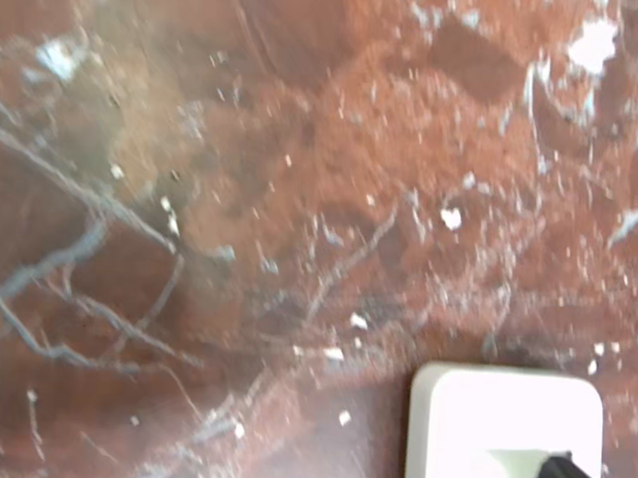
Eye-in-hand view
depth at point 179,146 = 0.153 metres
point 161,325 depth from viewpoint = 0.152 metres
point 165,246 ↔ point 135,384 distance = 0.035 metres
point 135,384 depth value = 0.150 metres
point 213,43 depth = 0.156 metres
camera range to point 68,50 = 0.143 metres
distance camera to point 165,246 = 0.152 metres
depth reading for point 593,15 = 0.198 metres
